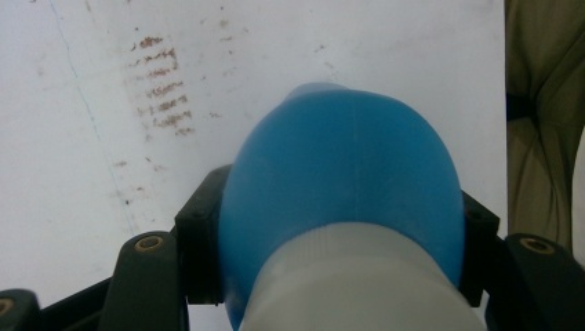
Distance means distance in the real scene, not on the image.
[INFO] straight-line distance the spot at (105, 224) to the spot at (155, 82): 12.5 centimetres
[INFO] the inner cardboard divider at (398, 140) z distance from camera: not in view
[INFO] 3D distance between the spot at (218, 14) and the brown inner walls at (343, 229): not in this picture
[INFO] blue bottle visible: yes
